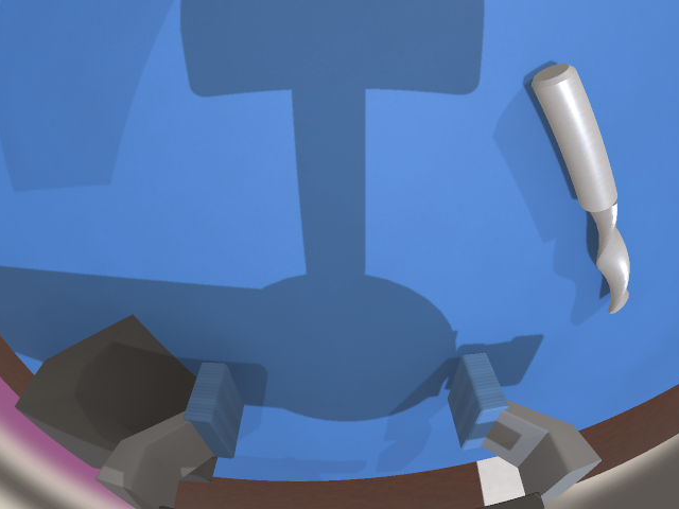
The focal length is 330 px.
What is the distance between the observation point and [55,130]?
0.218 feet

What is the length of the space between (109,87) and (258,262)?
6.1 centimetres

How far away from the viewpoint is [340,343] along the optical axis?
0.332ft

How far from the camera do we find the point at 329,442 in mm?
140

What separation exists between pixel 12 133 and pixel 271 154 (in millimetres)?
93

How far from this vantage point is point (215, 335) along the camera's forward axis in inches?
4.07

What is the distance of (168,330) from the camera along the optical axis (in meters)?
0.104

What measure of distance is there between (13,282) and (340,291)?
152mm

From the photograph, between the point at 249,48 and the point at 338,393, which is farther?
the point at 338,393

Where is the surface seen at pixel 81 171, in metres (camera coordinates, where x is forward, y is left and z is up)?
(0.073, 0.074, 0.024)

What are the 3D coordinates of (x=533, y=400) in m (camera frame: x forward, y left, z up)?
(0.119, -0.084, -0.064)

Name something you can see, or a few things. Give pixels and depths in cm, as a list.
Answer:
- block [109,392]: 8.0 cm

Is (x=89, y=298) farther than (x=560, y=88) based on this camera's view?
Yes

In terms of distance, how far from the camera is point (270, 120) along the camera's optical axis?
6.6cm

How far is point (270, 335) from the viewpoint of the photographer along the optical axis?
0.332ft

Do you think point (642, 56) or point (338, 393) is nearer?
point (642, 56)

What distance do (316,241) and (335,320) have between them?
0.027 metres

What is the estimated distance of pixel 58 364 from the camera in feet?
0.358
